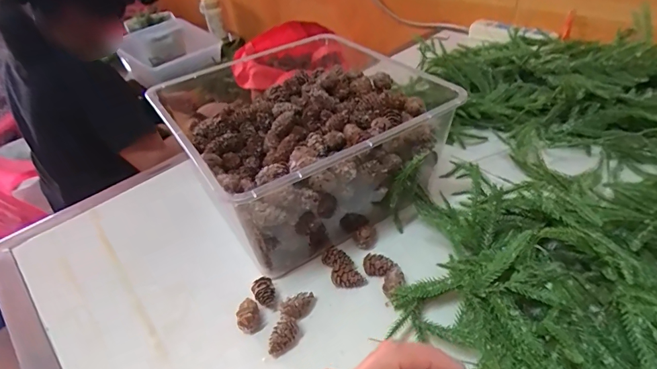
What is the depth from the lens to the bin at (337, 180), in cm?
49.6
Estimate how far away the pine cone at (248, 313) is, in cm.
39.5
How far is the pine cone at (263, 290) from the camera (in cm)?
41.6
